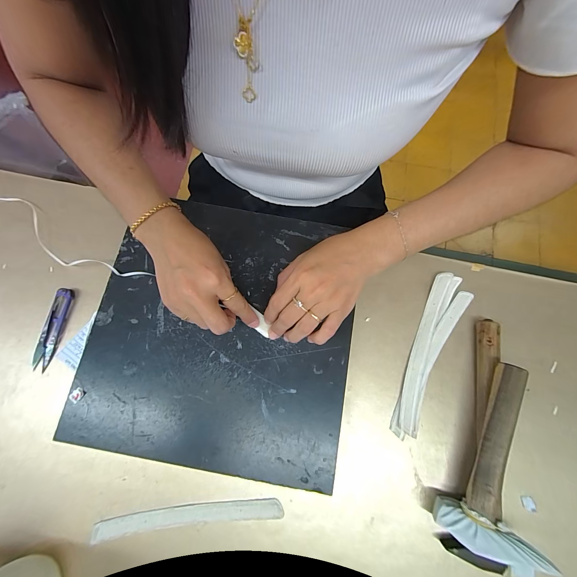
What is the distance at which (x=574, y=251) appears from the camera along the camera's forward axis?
3.497ft

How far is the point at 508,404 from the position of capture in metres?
0.282

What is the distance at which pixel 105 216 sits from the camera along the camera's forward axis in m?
0.369

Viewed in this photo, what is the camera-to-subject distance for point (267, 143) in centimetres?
22.1

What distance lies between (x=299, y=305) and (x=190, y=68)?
0.201m

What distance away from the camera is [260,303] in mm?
324

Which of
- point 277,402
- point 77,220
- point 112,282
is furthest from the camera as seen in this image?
point 77,220

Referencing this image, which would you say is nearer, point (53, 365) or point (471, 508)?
point (471, 508)

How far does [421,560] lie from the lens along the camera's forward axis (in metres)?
0.281

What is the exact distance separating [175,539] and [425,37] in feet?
1.575

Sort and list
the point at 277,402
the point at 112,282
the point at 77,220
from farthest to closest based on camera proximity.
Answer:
the point at 77,220 > the point at 112,282 > the point at 277,402

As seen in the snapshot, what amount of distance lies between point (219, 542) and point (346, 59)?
0.449m

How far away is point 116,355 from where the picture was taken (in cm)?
30.5

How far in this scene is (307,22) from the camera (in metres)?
0.158

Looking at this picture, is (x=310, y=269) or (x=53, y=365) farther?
(x=53, y=365)

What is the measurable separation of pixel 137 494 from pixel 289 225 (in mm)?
355

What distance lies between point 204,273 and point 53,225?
0.911 ft

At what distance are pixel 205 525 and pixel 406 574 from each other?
21.6 centimetres

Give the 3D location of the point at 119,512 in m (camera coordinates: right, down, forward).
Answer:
(-0.183, 0.243, 0.289)

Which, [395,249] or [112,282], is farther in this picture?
[112,282]

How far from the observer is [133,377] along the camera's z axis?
30.0 cm

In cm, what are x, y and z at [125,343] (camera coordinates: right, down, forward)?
(-18.9, 6.4, 30.9)

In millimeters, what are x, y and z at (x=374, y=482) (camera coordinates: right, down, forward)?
(96, 217, 297)
